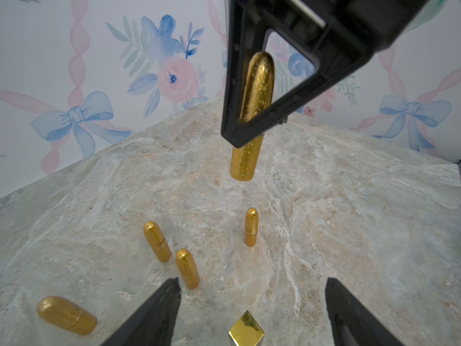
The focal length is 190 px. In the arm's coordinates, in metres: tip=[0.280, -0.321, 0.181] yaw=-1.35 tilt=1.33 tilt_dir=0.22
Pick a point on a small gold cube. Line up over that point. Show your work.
Small gold cube: pixel (246, 333)
Spot straight below the gripper: (253, 338)
Offset right in the picture: about -0.006 m
Offset up in the picture: about 0.003 m
Picture right, in the arm's axes = (cos(yaw), sin(yaw)) = (cos(-1.35), sin(-1.35)) = (0.219, -0.976)
Picture up, in the arm's axes = (-sin(yaw), cos(yaw)) = (0.976, 0.219)
Move = offset right * picture right + offset up * picture up = -0.006 * (0.219, -0.976) + 0.003 * (0.976, 0.219) = (0.002, 0.007) m
Goal = tip + move = (0.280, -0.321) + (0.002, 0.007) = (0.282, -0.314) m
Distance to move = sqrt(0.002^2 + 0.007^2) = 0.007 m
Already lined up (within 0.02 m)? 0.007 < 0.02, so yes
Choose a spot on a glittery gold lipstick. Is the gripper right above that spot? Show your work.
Glittery gold lipstick: pixel (260, 82)
Spot straight below the gripper: (253, 338)
Offset right in the picture: about 0.004 m
Offset up in the picture: about 0.066 m
Picture right, in the arm's axes = (cos(yaw), sin(yaw)) = (cos(-1.35), sin(-1.35)) = (0.219, -0.976)
Picture up, in the arm's axes = (-sin(yaw), cos(yaw)) = (0.976, 0.219)
Move = offset right * picture right + offset up * picture up = 0.004 * (0.219, -0.976) + 0.066 * (0.976, 0.219) = (0.065, 0.011) m
Goal = tip + move = (0.280, -0.321) + (0.065, 0.011) = (0.345, -0.310) m
Distance to move = sqrt(0.065^2 + 0.011^2) = 0.066 m
Lined up (within 0.02 m)? 0.066 >= 0.02, so no
